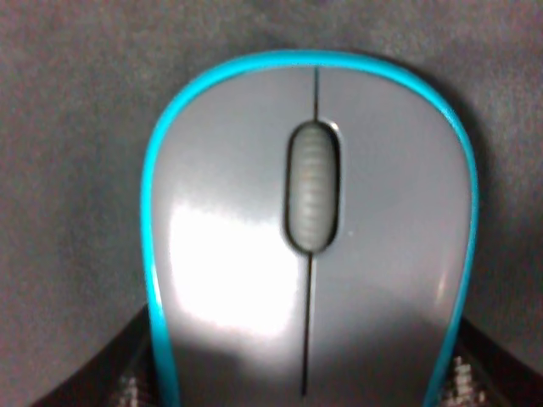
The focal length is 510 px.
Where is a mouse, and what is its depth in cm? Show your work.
Pixel: (310, 203)
Endpoints: (141, 228), (476, 228)
Size in the image = 476 − 141 = 335 px
Physical size ≈ 6.1 cm
Depth = focal length × physical size / size in the image = 510 × 6.1 / 335 = 9.3 cm
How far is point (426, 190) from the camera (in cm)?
9.0
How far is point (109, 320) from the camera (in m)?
0.131
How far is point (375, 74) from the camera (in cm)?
9.0
